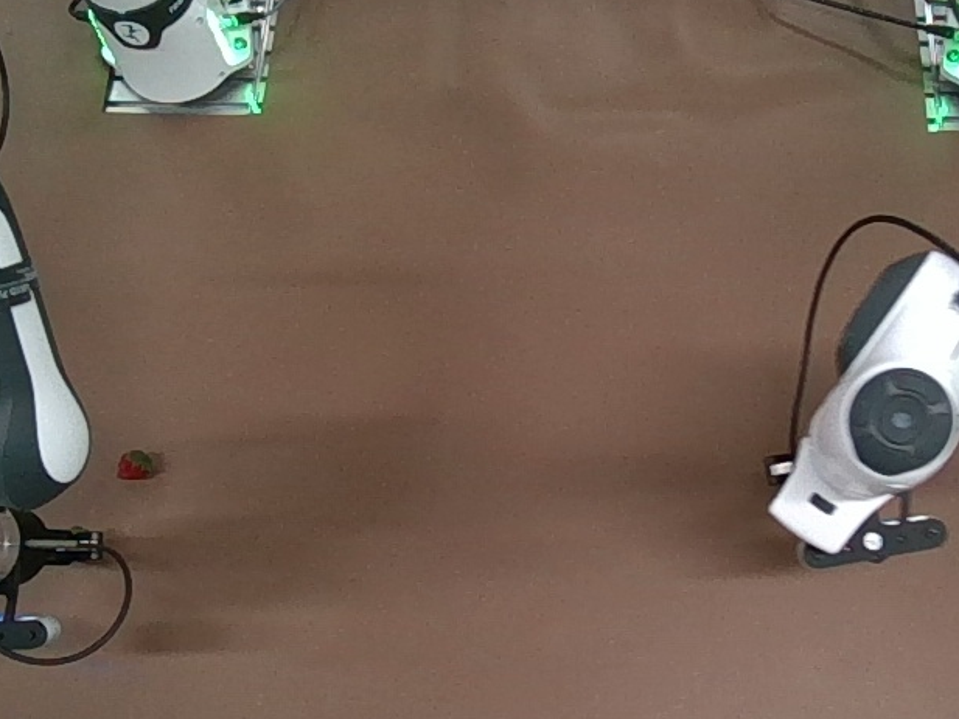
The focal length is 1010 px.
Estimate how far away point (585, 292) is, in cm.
117.7
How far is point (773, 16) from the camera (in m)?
1.300
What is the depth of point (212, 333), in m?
1.159
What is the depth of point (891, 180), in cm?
122.0
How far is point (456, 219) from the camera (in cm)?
121.0
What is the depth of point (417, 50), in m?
1.284
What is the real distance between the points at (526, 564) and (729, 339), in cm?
34.7
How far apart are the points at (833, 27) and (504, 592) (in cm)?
83.1
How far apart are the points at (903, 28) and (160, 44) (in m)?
0.909
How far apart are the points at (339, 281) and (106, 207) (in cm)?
30.3
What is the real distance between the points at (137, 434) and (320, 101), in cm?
47.1
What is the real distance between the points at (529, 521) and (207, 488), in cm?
35.3
